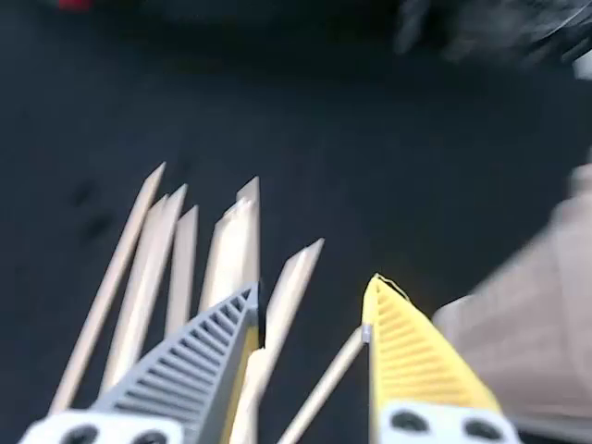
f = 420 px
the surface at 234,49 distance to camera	377 mm
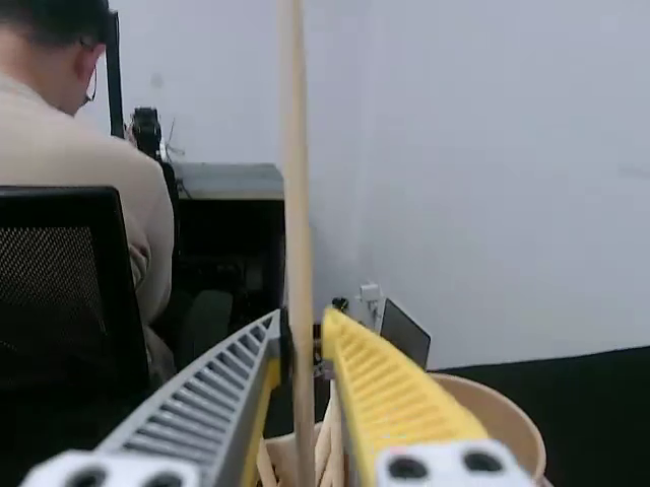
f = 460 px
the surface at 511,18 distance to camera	840 mm
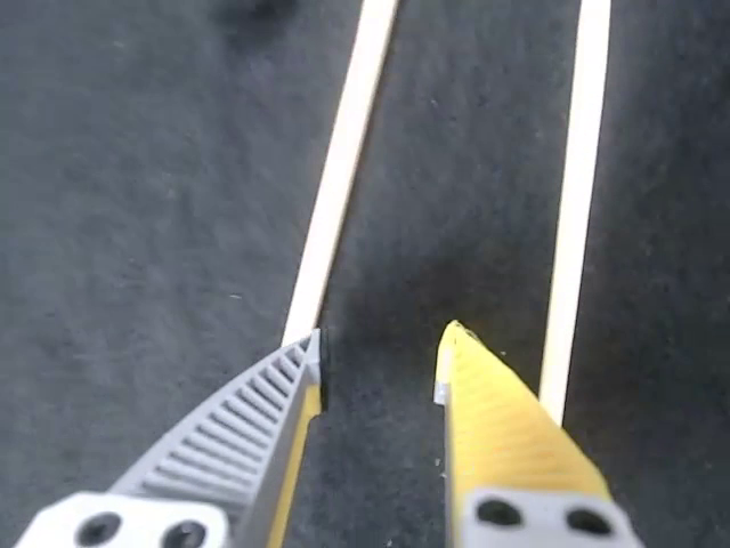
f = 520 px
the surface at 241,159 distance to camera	129 mm
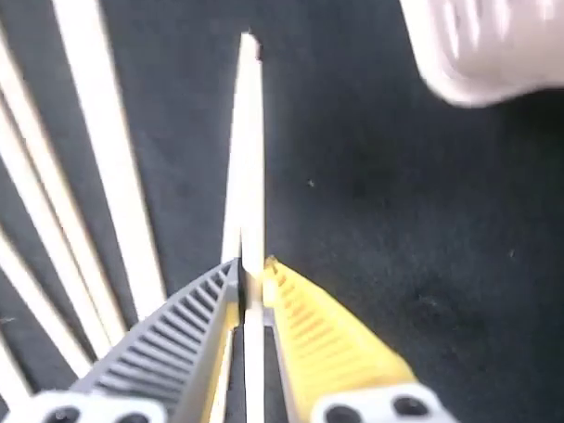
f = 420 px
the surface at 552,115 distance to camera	141 mm
